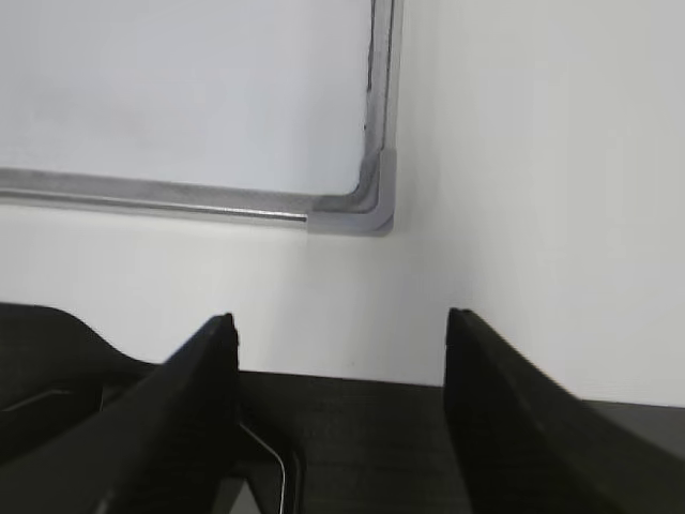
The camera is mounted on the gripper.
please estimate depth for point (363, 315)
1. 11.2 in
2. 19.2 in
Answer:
1
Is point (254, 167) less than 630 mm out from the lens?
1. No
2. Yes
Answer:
2
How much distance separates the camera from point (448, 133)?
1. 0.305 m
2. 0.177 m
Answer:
1
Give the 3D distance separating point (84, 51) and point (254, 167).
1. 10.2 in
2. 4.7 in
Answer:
2
